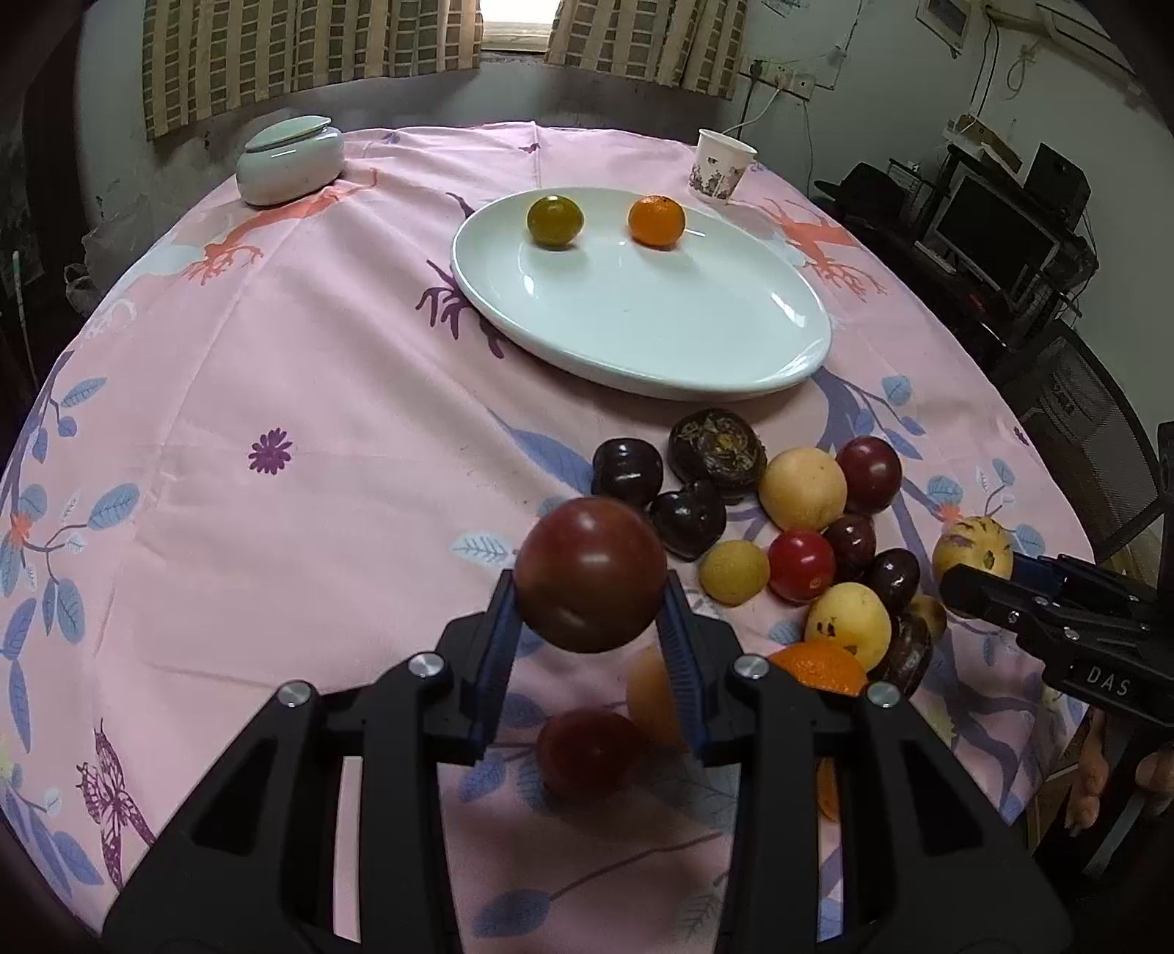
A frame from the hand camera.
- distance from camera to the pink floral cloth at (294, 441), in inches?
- 7.3 in
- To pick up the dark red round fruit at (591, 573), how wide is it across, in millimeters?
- 38 mm
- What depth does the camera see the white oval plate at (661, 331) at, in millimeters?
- 268 mm
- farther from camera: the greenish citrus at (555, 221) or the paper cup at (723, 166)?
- The paper cup
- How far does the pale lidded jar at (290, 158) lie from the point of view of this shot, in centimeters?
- 32.1 cm
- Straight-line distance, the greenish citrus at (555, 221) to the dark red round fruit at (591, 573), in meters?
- 0.275 m
